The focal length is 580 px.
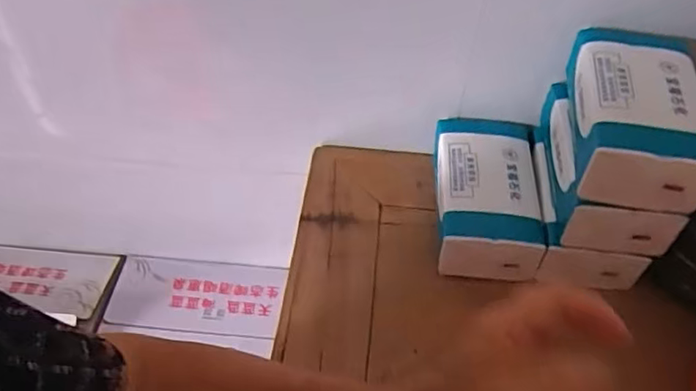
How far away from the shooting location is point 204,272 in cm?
85.0

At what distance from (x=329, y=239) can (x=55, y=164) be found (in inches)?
18.53

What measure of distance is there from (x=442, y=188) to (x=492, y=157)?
6.3 cm

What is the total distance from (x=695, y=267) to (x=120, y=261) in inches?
28.63

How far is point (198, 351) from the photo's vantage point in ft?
1.209

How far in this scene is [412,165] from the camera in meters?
0.633

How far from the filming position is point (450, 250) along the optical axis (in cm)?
50.9

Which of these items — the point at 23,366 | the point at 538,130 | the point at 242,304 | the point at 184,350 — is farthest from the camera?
the point at 242,304

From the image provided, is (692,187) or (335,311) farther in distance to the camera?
(335,311)

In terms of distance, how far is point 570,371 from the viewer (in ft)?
0.977

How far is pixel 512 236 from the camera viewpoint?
1.646 ft

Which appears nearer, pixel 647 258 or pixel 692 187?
pixel 692 187

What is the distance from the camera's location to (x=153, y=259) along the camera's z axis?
0.853 meters

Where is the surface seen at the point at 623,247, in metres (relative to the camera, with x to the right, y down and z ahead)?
(0.232, 0.044, 0.485)

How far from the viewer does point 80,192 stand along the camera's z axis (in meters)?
0.830

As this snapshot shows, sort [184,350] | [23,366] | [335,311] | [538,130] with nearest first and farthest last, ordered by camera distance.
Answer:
[23,366] → [184,350] → [335,311] → [538,130]

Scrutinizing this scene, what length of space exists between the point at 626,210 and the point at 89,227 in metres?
0.706

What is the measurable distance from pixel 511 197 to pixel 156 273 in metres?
0.544

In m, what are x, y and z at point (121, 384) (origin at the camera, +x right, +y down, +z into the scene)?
(-0.132, 0.110, 0.339)

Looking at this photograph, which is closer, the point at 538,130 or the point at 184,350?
the point at 184,350

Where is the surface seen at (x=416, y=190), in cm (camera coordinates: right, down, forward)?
(7.2, -0.5, 61.2)

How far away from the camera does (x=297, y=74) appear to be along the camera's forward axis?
155.1 cm

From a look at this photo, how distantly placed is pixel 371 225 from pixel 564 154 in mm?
192
